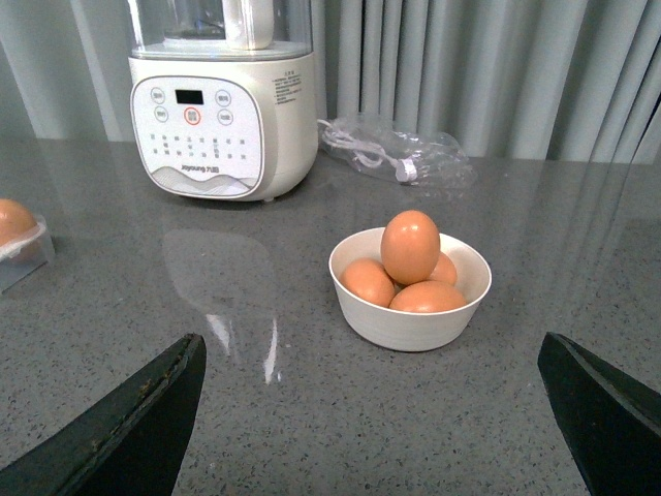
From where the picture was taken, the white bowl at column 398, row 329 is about 27.2 centimeters away.
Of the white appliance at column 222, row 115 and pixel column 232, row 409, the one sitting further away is the white appliance at column 222, row 115.
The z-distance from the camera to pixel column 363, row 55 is 63.4 centimeters.
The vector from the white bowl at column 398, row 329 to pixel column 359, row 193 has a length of 30.2 centimeters.
